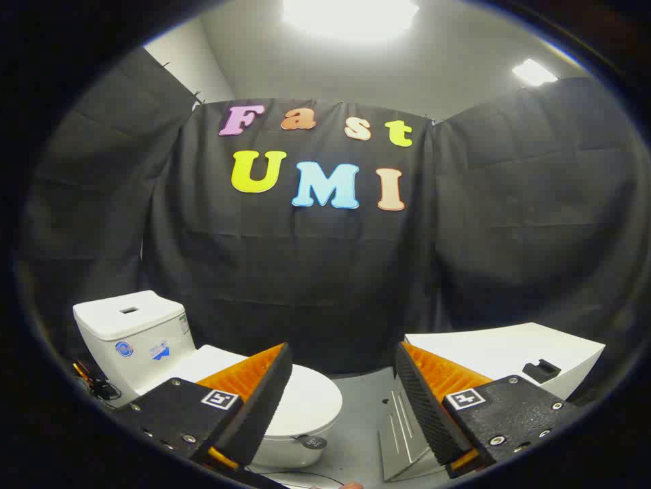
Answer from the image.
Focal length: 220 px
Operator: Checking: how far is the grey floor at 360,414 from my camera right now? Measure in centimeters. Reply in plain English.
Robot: The grey floor at 360,414 sits 72.2 centimeters from the camera.
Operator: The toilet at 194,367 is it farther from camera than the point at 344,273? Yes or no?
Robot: no
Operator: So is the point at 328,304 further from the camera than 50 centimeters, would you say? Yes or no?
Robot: yes
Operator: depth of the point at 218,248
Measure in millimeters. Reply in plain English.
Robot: The point at 218,248 appears at a camera distance of 1110 millimeters.
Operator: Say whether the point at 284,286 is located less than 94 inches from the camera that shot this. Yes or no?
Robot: yes
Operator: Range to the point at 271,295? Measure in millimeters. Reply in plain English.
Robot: The point at 271,295 sits 1111 millimeters from the camera.
